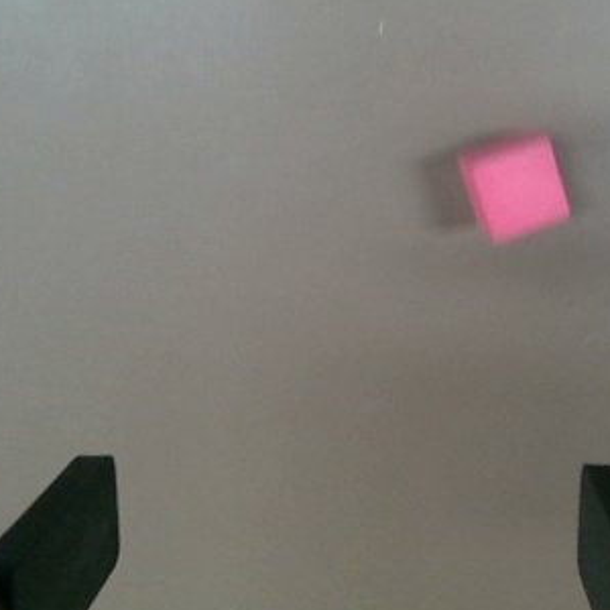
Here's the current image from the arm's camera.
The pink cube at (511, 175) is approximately 7cm in width.
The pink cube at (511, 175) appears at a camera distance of 56cm.
